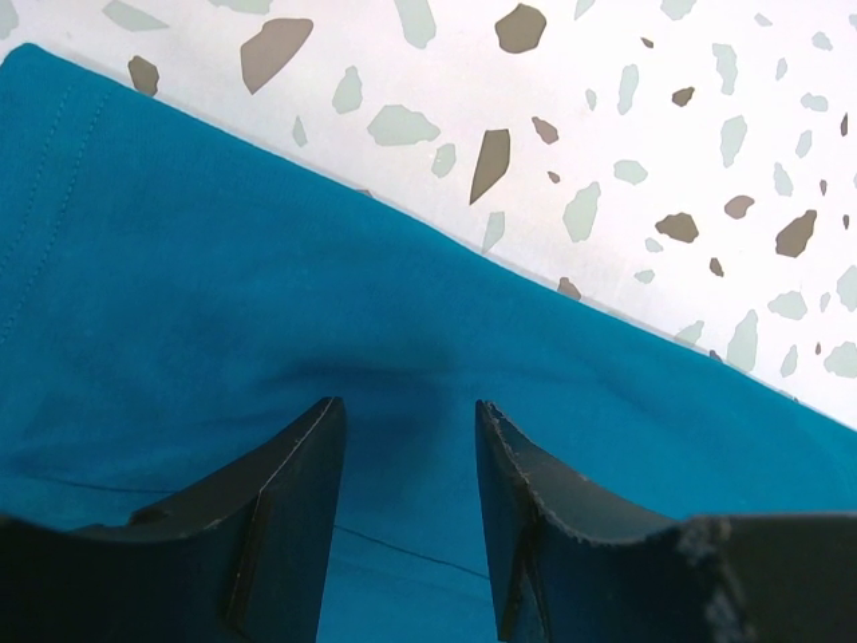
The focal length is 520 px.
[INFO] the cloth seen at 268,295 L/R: Left
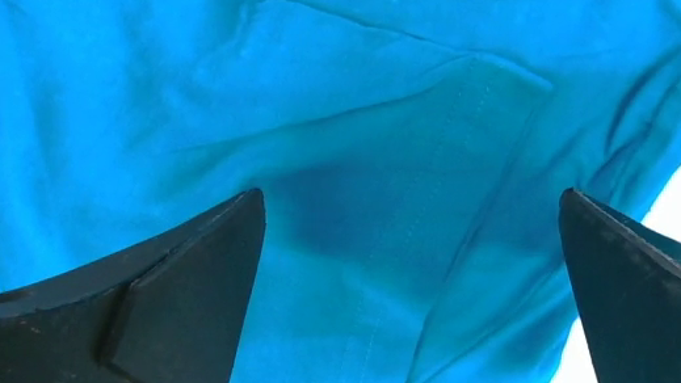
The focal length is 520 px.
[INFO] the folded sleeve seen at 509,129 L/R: Right
